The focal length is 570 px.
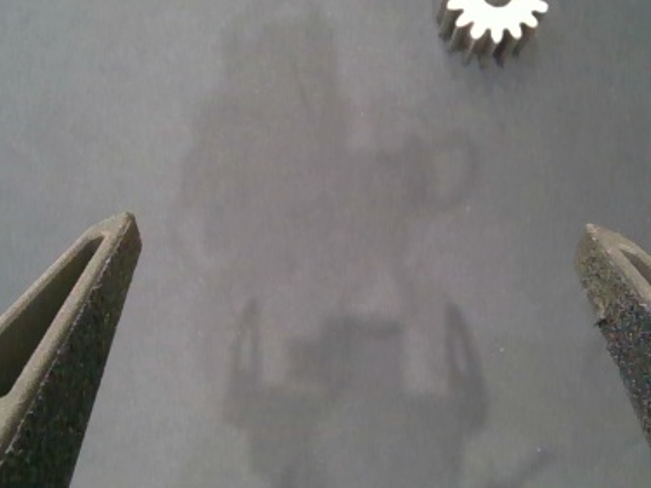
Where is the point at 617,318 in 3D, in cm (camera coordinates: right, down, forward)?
(5.6, 1.4, 10.9)

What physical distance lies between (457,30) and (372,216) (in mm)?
104

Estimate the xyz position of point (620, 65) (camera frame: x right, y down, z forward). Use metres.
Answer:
(0.160, -0.097, 0.310)

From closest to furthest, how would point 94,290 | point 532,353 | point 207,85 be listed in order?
point 94,290 → point 532,353 → point 207,85

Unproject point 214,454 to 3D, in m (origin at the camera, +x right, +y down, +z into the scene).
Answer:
(-0.059, 0.112, 0.295)

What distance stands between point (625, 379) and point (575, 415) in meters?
0.21

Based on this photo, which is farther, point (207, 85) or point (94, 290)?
point (207, 85)

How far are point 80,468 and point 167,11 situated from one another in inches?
10.16

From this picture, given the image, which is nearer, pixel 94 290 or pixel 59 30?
pixel 94 290

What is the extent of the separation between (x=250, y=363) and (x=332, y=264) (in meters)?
0.07

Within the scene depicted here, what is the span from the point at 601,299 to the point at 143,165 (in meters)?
0.26

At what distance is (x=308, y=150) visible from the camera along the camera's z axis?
31.0 centimetres

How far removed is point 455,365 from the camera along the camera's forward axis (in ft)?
0.97

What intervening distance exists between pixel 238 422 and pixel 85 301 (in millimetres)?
219

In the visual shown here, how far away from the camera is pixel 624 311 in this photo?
10.7 cm

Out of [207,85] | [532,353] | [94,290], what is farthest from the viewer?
[207,85]

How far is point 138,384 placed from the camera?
300mm

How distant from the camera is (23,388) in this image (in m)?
0.07

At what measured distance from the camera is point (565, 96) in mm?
309

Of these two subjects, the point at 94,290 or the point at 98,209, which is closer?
the point at 94,290

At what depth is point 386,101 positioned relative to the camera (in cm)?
31.2

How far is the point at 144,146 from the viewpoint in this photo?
313 millimetres

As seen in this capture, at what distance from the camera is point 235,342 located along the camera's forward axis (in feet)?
0.99
